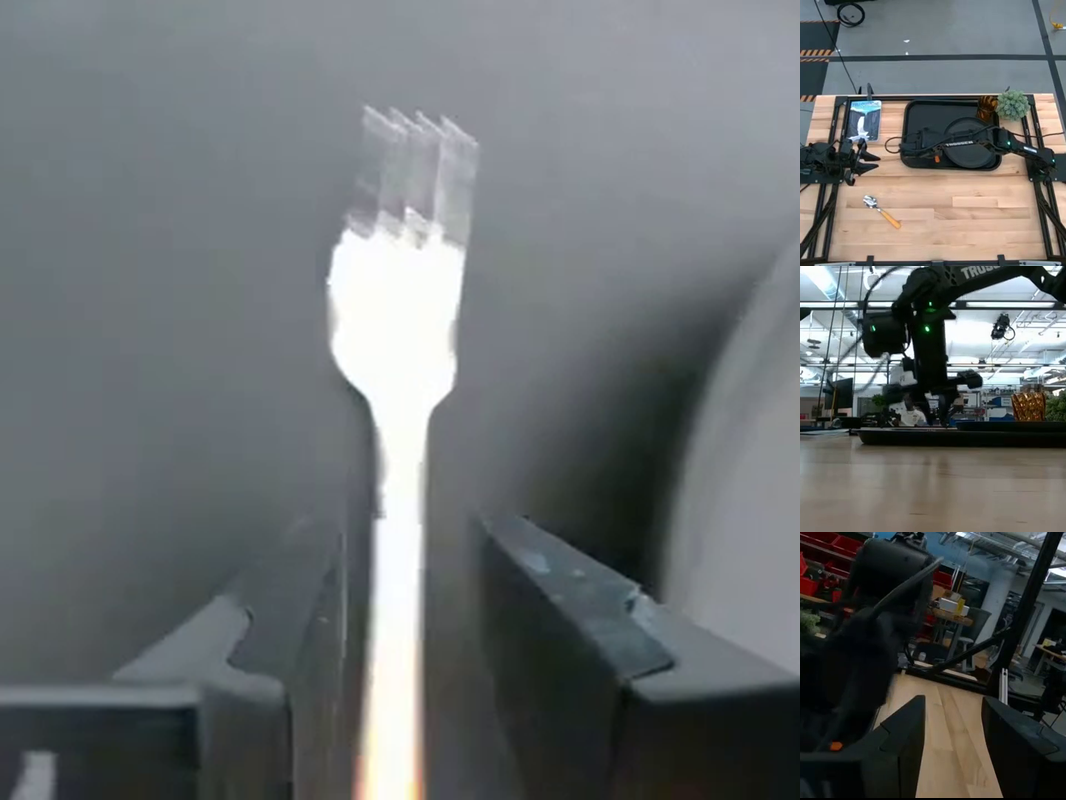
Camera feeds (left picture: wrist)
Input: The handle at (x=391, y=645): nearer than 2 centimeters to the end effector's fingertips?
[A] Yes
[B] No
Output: B
